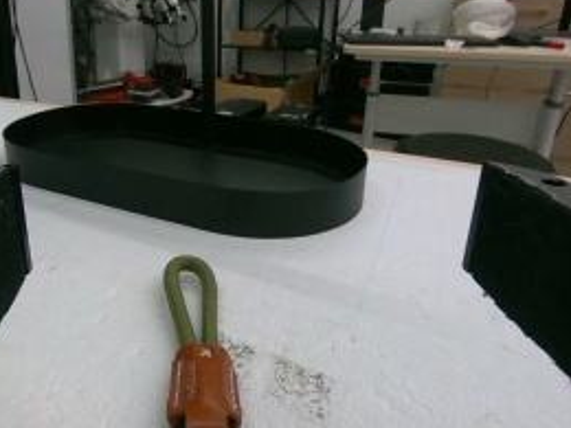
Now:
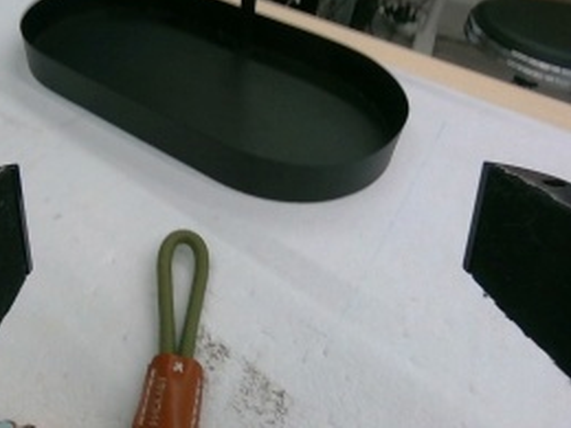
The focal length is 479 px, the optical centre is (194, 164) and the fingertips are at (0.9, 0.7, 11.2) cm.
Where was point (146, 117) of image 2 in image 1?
[131, 182]
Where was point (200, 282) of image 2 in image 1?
[211, 293]
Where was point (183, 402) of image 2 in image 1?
[219, 378]
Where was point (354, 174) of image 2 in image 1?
[336, 203]
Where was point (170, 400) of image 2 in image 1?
[204, 376]
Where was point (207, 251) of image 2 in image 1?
[212, 272]
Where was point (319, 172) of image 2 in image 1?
[304, 200]
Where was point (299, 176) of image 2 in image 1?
[286, 211]
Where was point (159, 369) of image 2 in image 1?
[185, 358]
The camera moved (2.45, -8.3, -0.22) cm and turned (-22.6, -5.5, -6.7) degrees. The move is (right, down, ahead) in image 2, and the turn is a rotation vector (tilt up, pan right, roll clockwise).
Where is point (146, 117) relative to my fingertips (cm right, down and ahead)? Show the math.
In image 1: (131, 182)
Lens distortion: small
With the camera's turn undone = (131, 182) rotated by (22.6, 5.5, 6.7) degrees = (185, -19)
Disparity in y = -19 - 117 = -136 px
Pixels from centre = -19 - 164 = -183 px
Depth = (focal length · move down - pixels from centre · move ahead) / disparity = (479 · (-8.3) - (-183) · (-0.22)) / (-136) = (-3975.7 - 40.26) / (-136) = -4015.96 / (-136) = 29.5 cm
Right of the camera = (x - centre x) · depth / focal length = (146 - 194) · 29.5 / 479 = -3.0 cm
Down from the camera = (y - centre y) · depth / focal length = (117 - 164) · 29.5 / 479 = -2.9 cm
Offset = (right, down, depth) - fingertips = (-3.0, -2.9, 29.5) - (0.9, 0.7, 11.2) = (-3.9, -3.6, 18.3) cm
Between the fingers? no
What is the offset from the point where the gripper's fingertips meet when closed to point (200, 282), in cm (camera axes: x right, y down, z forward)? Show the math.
In image 1: (211, 293)
Lens distortion: small
With the camera's turn undone = (211, 293) rotated by (22.6, 5.5, 6.7) degrees = (253, 105)
Disparity in y = 105 - 282 = -177 px
Pixels from centre = 105 - 164 = -59 px
Depth = (focal length · move down - pixels from centre · move ahead) / disparity = (479 · (-8.3) - (-59) · (-0.22)) / (-177) = (-3975.7 - 12.98) / (-177) = -3988.68 / (-177) = 22.5 cm
Right of the camera = (x - centre x) · depth / focal length = (200 - 194) · 22.5 / 479 = 0.3 cm
Down from the camera = (y - centre y) · depth / focal length = (282 - 164) · 22.5 / 479 = 5.5 cm
Offset = (right, down, depth) - fingertips = (0.3, 5.5, 22.5) - (0.9, 0.7, 11.2) = (-0.6, 4.8, 11.3) cm
Between the fingers? no
